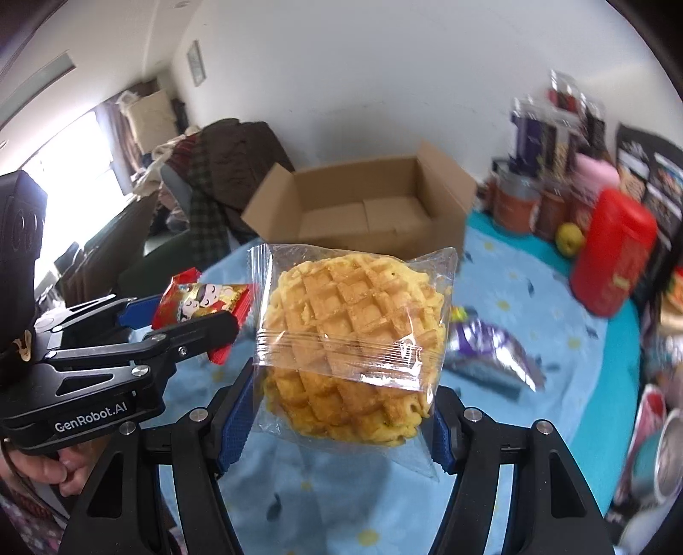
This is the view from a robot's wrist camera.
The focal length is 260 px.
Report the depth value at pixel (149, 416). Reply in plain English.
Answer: Approximately 7 centimeters.
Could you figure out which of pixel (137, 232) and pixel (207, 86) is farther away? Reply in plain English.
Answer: The farther one is pixel (207, 86).
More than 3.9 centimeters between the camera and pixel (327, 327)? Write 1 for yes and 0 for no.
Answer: 1
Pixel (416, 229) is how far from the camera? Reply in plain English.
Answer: Pixel (416, 229) sits about 26 centimeters away.
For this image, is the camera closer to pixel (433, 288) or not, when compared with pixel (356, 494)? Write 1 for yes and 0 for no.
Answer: 1
